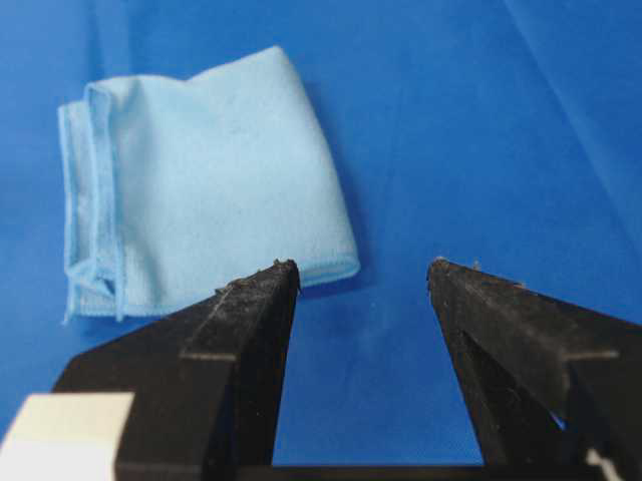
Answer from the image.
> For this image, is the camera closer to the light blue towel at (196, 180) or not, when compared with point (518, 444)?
no
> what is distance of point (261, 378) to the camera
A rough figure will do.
0.11 m
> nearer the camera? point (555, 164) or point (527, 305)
point (527, 305)
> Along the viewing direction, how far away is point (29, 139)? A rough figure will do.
0.40 m
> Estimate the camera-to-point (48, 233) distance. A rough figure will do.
0.37 m
